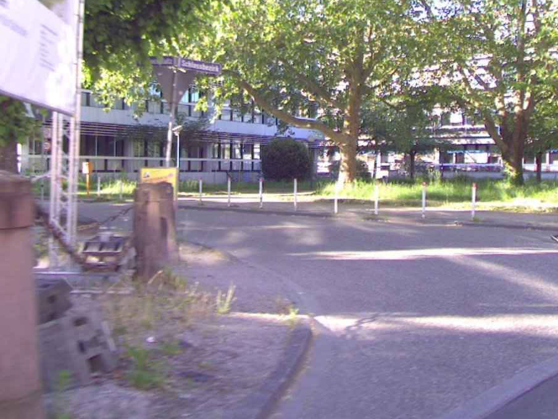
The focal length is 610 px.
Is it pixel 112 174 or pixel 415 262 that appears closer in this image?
pixel 415 262

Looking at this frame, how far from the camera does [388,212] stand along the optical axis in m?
17.2

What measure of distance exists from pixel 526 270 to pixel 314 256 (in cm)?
302

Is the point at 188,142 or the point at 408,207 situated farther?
the point at 188,142

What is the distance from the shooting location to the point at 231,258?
9.39 meters

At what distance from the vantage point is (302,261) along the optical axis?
30.8ft

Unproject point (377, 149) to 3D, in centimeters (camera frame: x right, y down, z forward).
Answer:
(1060, -637, 6719)

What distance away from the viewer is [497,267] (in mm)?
8898

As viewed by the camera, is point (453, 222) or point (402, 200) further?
point (402, 200)

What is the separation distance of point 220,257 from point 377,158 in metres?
59.1

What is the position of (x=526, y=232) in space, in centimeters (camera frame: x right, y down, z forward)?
(522, 44, 1342)

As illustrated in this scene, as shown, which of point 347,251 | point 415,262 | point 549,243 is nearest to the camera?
point 415,262

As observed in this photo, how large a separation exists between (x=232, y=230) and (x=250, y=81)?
60.5 ft

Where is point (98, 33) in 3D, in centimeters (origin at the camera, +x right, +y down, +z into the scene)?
(-266, -249, 872)

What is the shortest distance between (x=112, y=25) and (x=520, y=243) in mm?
7875

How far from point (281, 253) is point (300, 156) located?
33.3 metres

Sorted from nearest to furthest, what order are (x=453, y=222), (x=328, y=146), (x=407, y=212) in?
(x=453, y=222) < (x=407, y=212) < (x=328, y=146)

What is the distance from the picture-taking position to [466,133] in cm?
6724

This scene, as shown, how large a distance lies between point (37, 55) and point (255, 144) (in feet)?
144

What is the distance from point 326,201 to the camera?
22.1 meters

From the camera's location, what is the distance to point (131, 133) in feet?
113

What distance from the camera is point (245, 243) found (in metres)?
11.4

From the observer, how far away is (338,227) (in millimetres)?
13951
